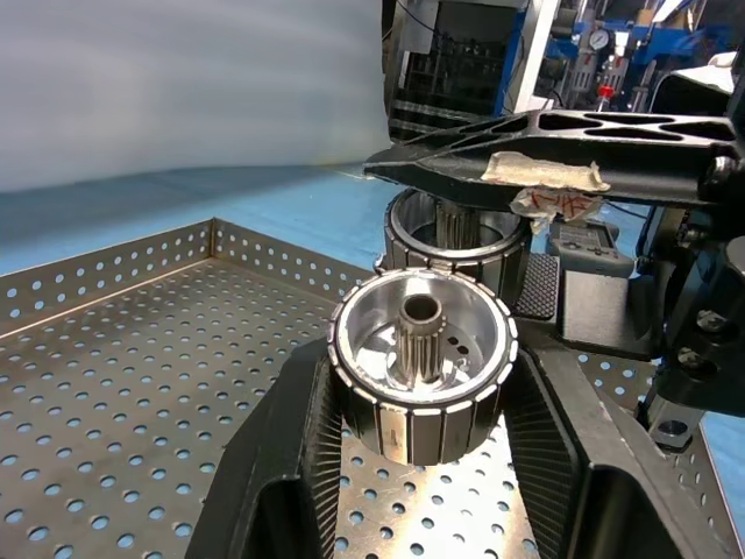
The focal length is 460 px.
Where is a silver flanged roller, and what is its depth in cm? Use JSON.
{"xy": [423, 340], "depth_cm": 8.0}
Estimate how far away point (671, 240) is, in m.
0.112
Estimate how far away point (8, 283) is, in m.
0.297
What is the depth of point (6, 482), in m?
0.205
